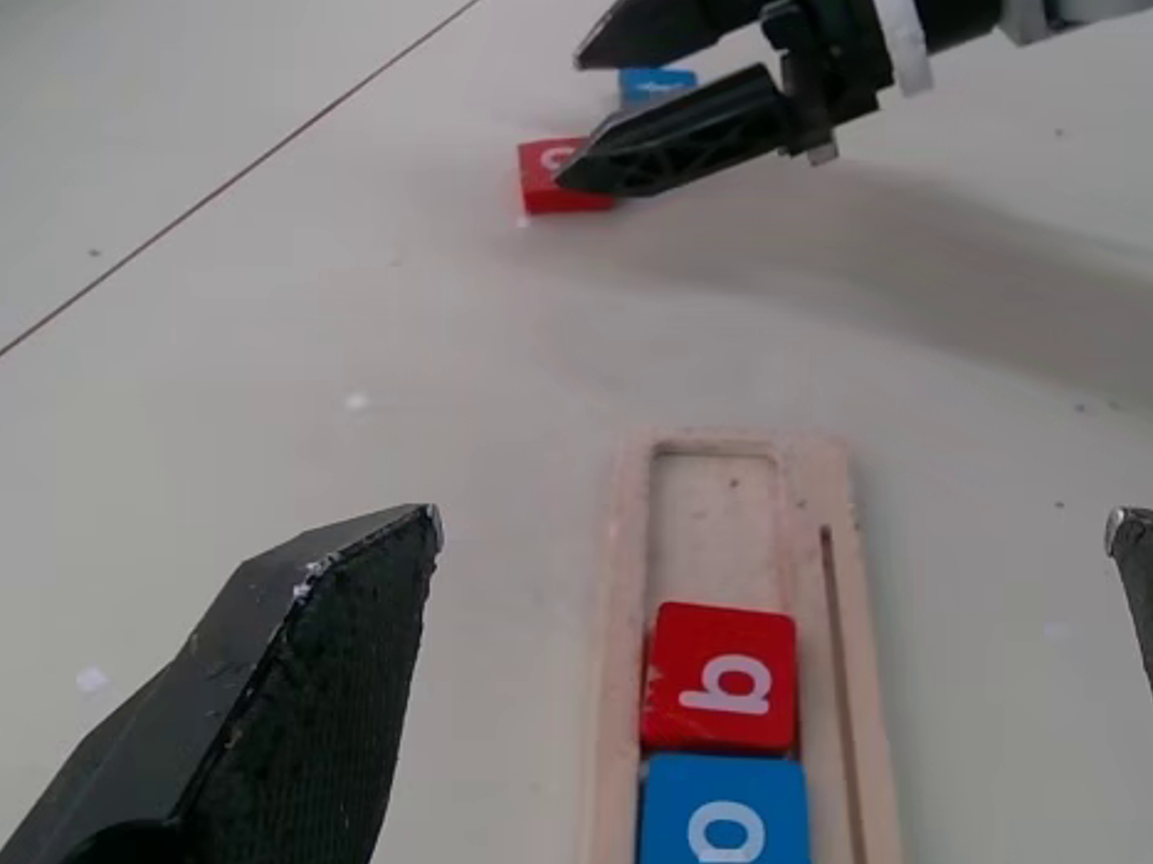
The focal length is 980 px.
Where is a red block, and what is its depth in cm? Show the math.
Pixel: (724, 662)
Edges: (644, 675), (795, 680)
Size in the image = sqrt((795 - 644)^2 + (680 - 675)^2) = 151 px
True size ≈ 3.2 cm
Depth = focal length * true size / size in the image = 980 * 3.2 / 151 = 20.8 cm
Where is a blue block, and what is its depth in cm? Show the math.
Pixel: (724, 823)
Edges: (641, 836), (809, 839)
Size in the image = sqrt((809 - 641)^2 + (839 - 836)^2) = 168 px
True size ≈ 3.2 cm
Depth = focal length * true size / size in the image = 980 * 3.2 / 168 = 18.7 cm
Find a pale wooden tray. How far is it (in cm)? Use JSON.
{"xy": [741, 519], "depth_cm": 24.7}
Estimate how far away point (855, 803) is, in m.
0.198
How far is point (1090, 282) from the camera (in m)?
0.316
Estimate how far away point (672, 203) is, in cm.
33.2
